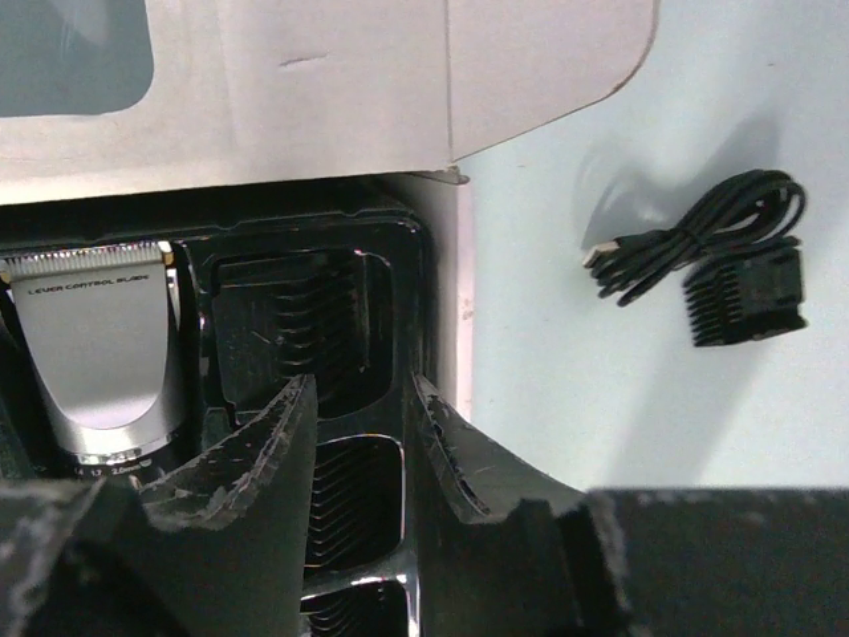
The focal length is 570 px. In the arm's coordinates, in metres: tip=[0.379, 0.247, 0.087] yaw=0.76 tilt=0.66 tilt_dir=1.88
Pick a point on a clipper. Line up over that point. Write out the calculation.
Clipper: at (102, 365)
Spot straight below the gripper: (337, 359)
Gap right in the image ≈ -0.064 m
Gap up in the image ≈ 0.004 m
Image right, in the arm's axes = (cos(yaw), sin(yaw)) = (cos(0.76), sin(0.76)) = (0.725, 0.689)
Image up, in the arm's axes = (-sin(yaw), cos(yaw)) = (-0.689, 0.725)
Move = gap right × image right + gap up × image up = -0.064 × (0.725, 0.689) + 0.004 × (-0.689, 0.725) = (-0.049, -0.041) m
New position = tip + move = (0.379, 0.247) + (-0.049, -0.041) = (0.330, 0.206) m
Distance to move = √((-0.049)² + (-0.041)²) = 0.064 m
Lined up already (within 0.02 m)? 0.064 ≥ 0.02, so no
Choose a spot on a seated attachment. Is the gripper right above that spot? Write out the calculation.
Seated attachment: at (292, 312)
Spot straight below the gripper: (337, 359)
Gap right in the image ≈ -0.012 m
Gap up in the image ≈ 0.016 m
Image right, in the arm's axes = (cos(yaw), sin(yaw)) = (cos(0.76), sin(0.76)) = (0.725, 0.689)
Image up, in the arm's axes = (-sin(yaw), cos(yaw)) = (-0.689, 0.725)
Move = gap right × image right + gap up × image up = -0.012 × (0.725, 0.689) + 0.016 × (-0.689, 0.725) = (-0.020, 0.003) m
New position = tip + move = (0.379, 0.247) + (-0.020, 0.003) = (0.359, 0.250) m
Distance to move = √((-0.020)² + 0.003²) = 0.02022 m
Lined up (within 0.02 m)? 0.02022 ≥ 0.02, so no
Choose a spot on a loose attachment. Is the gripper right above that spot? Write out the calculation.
Loose attachment: at (748, 296)
Spot straight below the gripper: (337, 359)
Gap right in the image ≈ 0.225 m
Gap up in the image ≈ -0.010 m (as if seen from straight overhead; perspective puts the point's pixel above the landing spot)
Image right, in the arm's axes = (cos(yaw), sin(yaw)) = (cos(0.76), sin(0.76)) = (0.725, 0.689)
Image up, in the arm's axes = (-sin(yaw), cos(yaw)) = (-0.689, 0.725)
Move = gap right × image right + gap up × image up = 0.225 × (0.725, 0.689) + (-0.010) × (-0.689, 0.725) = (0.170, 0.148) m
New position = tip + move = (0.379, 0.247) + (0.170, 0.148) = (0.549, 0.395) m
Distance to move = √(0.170² + 0.148²) = 0.225 m
Lined up (within 0.02 m)? 0.225 ≥ 0.02, so no
